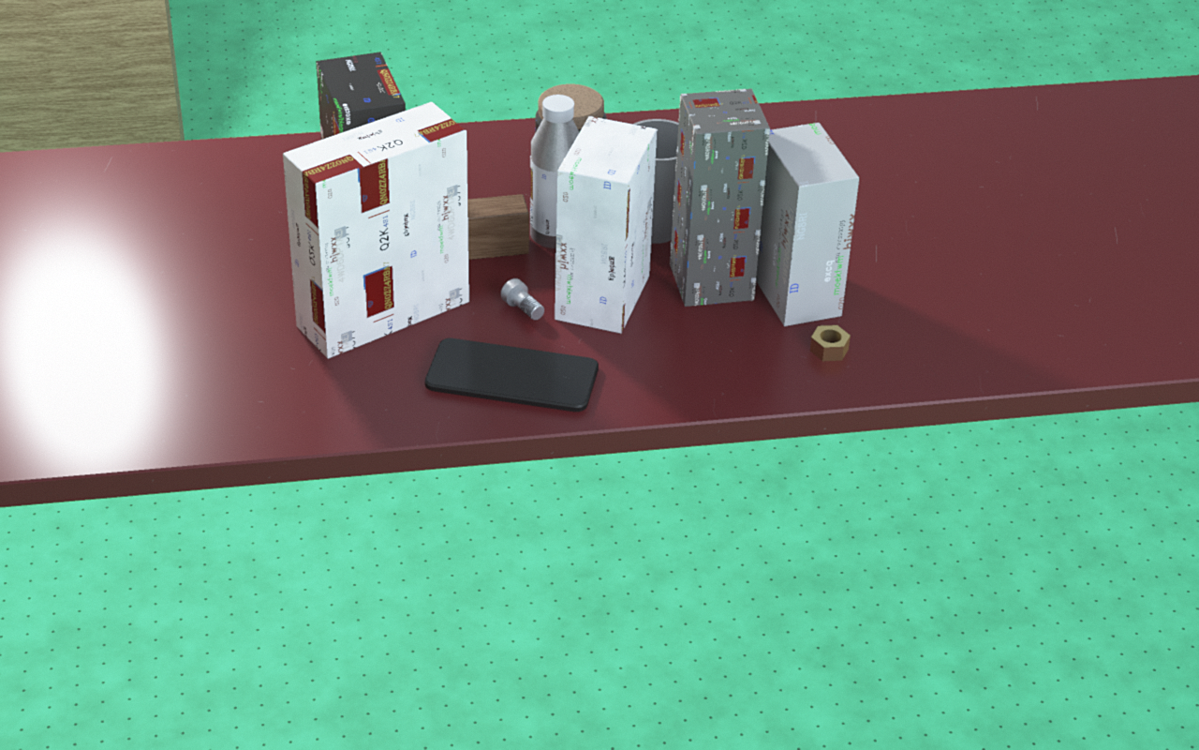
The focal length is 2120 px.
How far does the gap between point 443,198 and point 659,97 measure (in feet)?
6.617

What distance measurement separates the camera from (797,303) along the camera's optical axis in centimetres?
200.8

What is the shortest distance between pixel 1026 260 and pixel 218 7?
7.860ft

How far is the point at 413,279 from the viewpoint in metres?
1.975

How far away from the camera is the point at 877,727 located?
2.744m

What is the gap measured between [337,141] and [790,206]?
16.43 inches

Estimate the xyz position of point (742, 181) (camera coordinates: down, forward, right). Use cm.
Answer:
(-17.9, 195.9, 13.2)

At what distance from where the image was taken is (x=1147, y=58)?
160.27 inches

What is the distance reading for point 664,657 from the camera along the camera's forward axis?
9.279ft

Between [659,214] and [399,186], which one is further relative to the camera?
[659,214]

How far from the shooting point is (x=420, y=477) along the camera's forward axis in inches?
121.65

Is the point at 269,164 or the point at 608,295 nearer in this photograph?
the point at 608,295

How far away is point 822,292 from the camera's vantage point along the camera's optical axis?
2.010 meters

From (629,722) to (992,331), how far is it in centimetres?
92.9

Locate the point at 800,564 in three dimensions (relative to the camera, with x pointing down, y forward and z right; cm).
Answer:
(26.6, 297.2, 28.2)

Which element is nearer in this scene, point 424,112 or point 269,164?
point 424,112

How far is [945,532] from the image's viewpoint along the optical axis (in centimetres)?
303.1
